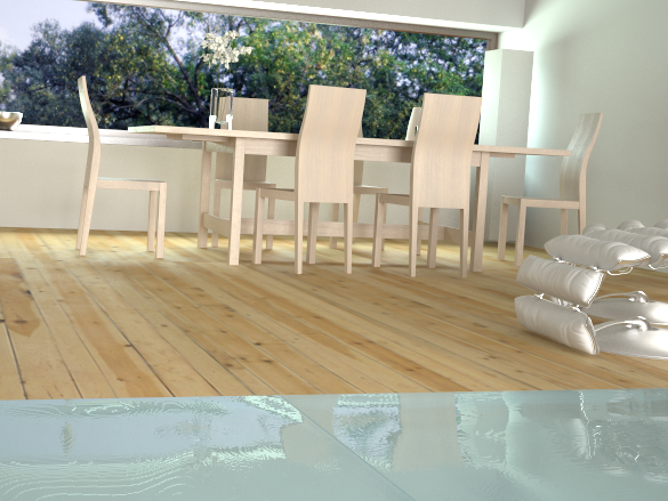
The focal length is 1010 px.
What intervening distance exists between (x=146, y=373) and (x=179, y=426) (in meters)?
0.54

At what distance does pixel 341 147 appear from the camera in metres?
5.57

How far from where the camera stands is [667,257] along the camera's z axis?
142 inches

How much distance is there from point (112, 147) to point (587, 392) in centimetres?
507

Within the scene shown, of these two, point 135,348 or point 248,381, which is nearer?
point 248,381

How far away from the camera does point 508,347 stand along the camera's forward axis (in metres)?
3.68

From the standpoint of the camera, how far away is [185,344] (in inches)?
131

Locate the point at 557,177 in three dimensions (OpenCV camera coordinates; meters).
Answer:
(1.73, -0.57, 8.00)

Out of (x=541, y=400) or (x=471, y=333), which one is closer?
(x=541, y=400)

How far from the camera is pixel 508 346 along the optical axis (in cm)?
371

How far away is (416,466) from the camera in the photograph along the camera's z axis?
2.19 metres

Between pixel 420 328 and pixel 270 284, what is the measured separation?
1182 millimetres

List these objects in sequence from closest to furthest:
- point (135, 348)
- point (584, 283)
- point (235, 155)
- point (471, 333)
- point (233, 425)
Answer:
point (233, 425), point (135, 348), point (584, 283), point (471, 333), point (235, 155)

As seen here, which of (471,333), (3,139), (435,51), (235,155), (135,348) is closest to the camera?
(135,348)

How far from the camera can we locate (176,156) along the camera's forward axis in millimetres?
7551

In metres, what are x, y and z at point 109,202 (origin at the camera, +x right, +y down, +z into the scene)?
(-1.67, -0.35, 7.40)

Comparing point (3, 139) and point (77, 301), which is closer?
point (77, 301)

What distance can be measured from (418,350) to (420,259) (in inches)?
126

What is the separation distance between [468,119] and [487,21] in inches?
116

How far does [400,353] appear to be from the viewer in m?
3.43

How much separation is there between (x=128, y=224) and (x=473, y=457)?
554 cm

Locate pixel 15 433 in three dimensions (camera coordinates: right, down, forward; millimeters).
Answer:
(-702, 403, 2196)

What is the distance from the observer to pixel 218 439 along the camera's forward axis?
2.26 meters
